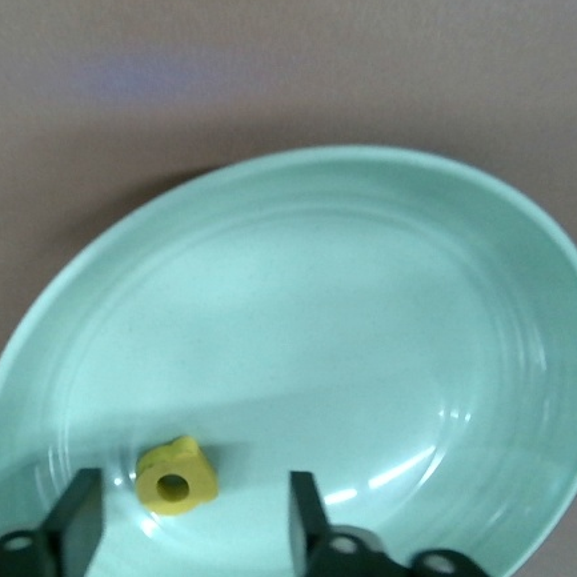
How much distance separates the camera from the yellow round-bowled letter at (176, 476)?
[A] 173 mm
[B] 375 mm
[C] 255 mm
A
How far away is the green plate at (403, 321) from the hand's fingertips?
[A] 137 mm
[B] 220 mm
[C] 86 mm
[D] 54 mm
C
How should I move — left/right, up/down — so the gripper aims at the yellow round-bowled letter at (176, 476)?
8 mm to the left, 3 mm up.
